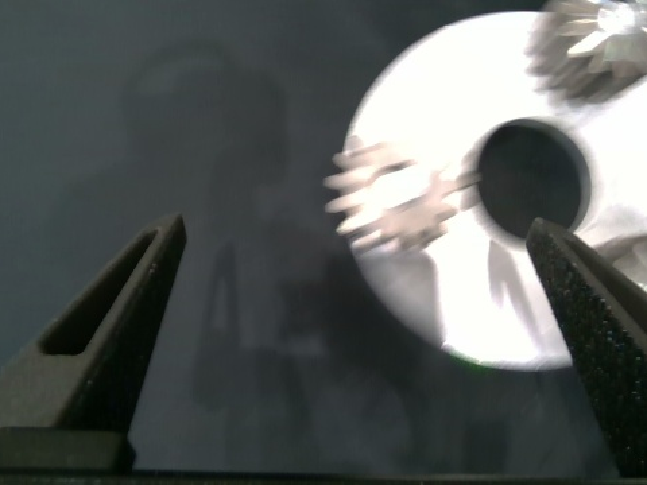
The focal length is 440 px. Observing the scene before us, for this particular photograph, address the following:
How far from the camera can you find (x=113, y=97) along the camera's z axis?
18.1 centimetres

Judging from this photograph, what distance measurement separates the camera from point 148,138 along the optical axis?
18.0 centimetres

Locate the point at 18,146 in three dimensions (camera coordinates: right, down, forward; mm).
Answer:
(-127, -40, 180)

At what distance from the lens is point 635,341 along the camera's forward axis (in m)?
0.080

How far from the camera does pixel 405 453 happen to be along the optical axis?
0.555 ft

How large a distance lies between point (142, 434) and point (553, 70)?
8.17 inches

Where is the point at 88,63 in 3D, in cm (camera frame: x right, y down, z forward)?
(-9.9, -7.6, 18.2)

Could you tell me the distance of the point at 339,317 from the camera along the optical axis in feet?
0.568

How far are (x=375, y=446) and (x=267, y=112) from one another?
140 mm

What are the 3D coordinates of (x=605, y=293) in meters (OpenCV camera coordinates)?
(0.059, 0.011, 0.091)

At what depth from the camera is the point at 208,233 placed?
0.177m

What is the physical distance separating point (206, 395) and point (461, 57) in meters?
0.167

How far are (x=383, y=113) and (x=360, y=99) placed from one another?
0.016 m

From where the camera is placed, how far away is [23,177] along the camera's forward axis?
0.586 feet

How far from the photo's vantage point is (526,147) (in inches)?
6.99

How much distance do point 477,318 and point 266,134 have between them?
0.111 meters

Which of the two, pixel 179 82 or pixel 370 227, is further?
pixel 179 82

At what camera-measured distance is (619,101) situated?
170 mm

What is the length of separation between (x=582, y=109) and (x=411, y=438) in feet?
0.475

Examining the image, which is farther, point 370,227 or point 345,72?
point 345,72
